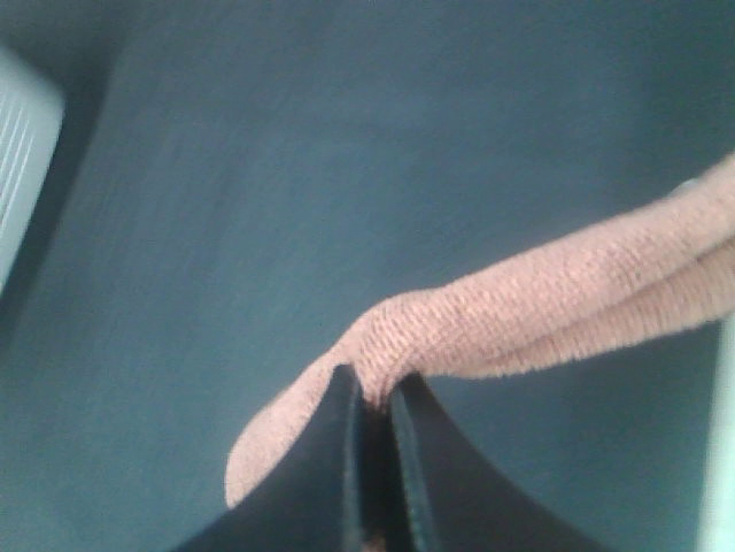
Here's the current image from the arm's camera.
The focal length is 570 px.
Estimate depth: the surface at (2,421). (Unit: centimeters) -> Approximately 45.8 centimeters
